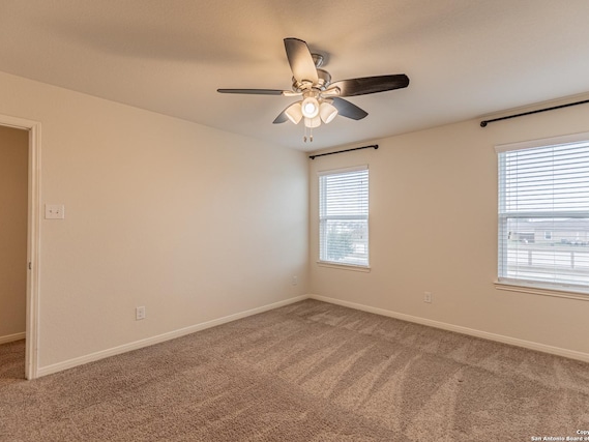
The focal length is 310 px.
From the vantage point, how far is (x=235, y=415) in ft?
6.65

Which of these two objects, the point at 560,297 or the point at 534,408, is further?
the point at 560,297

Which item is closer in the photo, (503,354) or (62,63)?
(62,63)

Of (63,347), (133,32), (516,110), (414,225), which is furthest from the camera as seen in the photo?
(414,225)

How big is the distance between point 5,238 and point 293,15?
148 inches

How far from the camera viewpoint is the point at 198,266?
3.59m

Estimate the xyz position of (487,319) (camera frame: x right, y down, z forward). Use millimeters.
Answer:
(2079, 1062, 3362)

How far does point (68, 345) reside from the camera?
2637 mm

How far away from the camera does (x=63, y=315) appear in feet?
8.57

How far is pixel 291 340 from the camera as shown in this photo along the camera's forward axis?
331cm

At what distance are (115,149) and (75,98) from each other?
51cm

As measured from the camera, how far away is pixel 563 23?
1.82 metres

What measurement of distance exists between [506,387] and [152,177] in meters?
3.65

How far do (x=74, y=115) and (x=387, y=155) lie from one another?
11.5 ft

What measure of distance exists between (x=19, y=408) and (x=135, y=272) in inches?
50.8

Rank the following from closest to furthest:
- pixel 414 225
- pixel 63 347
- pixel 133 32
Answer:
pixel 133 32, pixel 63 347, pixel 414 225

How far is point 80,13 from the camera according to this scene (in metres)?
1.70

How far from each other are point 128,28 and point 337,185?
3.43 m

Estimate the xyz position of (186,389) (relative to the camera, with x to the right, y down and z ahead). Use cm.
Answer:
(-82, 128, 232)

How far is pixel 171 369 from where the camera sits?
8.69ft

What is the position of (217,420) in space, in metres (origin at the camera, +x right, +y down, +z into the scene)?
(-0.49, 1.29, 1.97)

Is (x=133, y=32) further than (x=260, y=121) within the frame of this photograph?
No

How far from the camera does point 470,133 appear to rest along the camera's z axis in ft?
11.3
